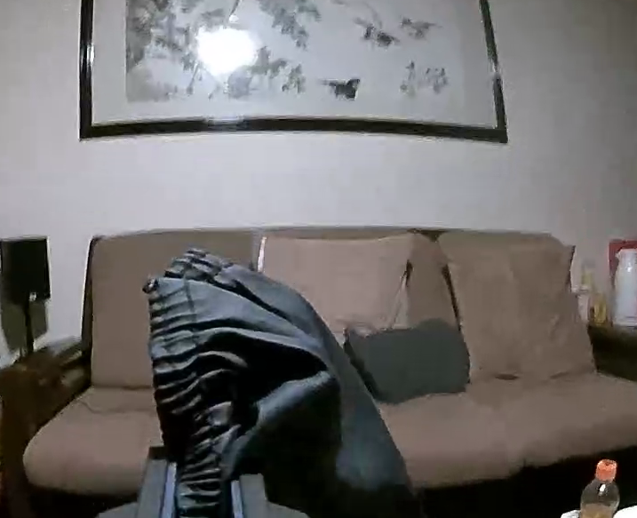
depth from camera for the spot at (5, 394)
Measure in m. 1.13
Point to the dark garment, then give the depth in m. (280, 407), 0.12 metres
